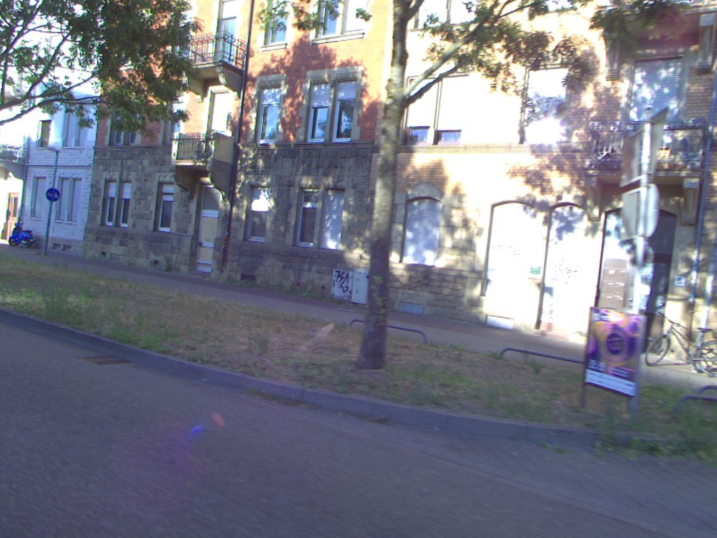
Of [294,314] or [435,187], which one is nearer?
[294,314]

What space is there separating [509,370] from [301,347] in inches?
132

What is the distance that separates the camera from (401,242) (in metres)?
16.7

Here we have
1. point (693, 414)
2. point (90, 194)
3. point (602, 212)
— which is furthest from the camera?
point (90, 194)

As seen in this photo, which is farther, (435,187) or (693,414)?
(435,187)

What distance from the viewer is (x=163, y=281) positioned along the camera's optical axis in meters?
18.6

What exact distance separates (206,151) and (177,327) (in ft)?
47.2

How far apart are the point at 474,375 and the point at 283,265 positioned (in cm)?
1217

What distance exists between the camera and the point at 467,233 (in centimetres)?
1545

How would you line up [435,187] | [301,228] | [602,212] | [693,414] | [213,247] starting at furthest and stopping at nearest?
[213,247] → [301,228] → [435,187] → [602,212] → [693,414]

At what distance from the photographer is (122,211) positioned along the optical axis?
82.4 feet

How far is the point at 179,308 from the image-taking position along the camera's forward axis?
1188 centimetres

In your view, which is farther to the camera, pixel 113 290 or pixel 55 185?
pixel 55 185

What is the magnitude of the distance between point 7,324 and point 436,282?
10.5m

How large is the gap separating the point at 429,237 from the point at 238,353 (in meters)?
9.89

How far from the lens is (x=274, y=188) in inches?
776

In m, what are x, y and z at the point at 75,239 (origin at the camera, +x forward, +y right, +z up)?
(26.58, -13.40, 1.35)

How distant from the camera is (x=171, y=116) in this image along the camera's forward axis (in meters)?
16.9

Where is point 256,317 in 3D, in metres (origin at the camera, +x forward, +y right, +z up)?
(11.53, -2.13, -0.97)

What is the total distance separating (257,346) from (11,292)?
6070 millimetres

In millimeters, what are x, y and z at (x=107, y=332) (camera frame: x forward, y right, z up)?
(8128, -3657, -904)

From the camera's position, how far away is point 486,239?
15183 mm

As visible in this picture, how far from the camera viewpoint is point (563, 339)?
45.1ft
